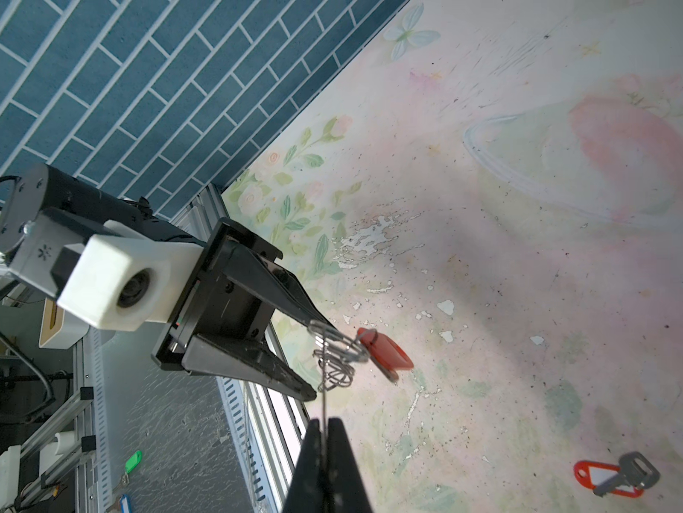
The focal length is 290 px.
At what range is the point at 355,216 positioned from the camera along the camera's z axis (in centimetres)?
48.9

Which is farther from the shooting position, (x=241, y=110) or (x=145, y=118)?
(x=241, y=110)

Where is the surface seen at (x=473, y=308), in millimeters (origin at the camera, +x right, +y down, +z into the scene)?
(165, 62, 377)

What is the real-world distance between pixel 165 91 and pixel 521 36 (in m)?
0.595

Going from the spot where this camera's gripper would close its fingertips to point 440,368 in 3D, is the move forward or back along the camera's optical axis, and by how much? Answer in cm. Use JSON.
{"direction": "forward", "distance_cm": 27.8}

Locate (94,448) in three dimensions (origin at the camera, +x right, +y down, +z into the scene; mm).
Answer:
(-546, 395, 583)

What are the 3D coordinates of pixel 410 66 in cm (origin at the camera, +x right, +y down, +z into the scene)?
(12.1, -31.6, 53.9)

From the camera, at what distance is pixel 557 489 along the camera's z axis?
11.64 inches

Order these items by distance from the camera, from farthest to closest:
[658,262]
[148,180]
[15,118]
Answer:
1. [148,180]
2. [15,118]
3. [658,262]

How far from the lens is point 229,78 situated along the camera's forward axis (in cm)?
56.3

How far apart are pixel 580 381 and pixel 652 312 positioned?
3.73 inches

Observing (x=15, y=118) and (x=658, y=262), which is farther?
(x=15, y=118)

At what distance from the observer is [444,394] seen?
0.359 m

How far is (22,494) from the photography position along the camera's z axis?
620 millimetres

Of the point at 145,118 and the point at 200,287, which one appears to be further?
the point at 145,118

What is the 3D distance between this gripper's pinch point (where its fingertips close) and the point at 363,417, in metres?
0.334

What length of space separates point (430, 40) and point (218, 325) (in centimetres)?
58.7

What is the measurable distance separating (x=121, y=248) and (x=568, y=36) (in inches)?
23.26

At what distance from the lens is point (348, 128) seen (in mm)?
556

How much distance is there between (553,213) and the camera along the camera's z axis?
0.375m

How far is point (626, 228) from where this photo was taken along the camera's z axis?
1.122ft

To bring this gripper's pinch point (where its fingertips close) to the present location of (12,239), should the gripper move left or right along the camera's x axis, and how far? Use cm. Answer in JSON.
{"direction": "left", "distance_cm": 19.3}

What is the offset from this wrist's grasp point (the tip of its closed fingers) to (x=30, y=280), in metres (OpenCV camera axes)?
(-0.155, -0.043, 0.047)

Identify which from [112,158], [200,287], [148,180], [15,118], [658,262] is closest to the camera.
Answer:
[200,287]

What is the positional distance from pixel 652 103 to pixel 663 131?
38mm

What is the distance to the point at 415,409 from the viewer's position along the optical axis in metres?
0.367

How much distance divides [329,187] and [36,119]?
0.498m
